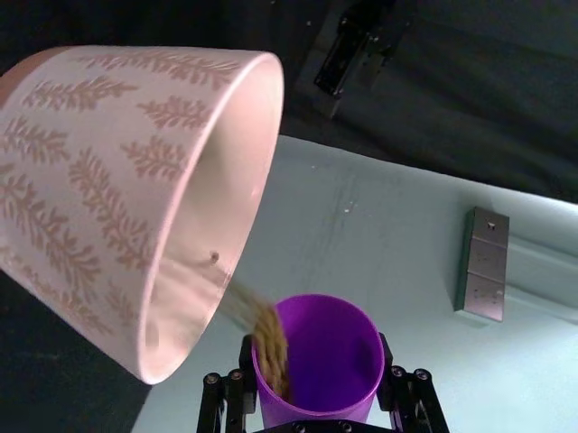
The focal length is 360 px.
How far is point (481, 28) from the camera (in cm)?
64.5
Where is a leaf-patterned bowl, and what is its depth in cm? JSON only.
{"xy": [118, 172], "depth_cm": 8.9}
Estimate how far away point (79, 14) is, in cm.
14.1
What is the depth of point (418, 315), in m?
0.761
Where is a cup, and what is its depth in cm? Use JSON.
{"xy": [318, 356], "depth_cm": 16.6}
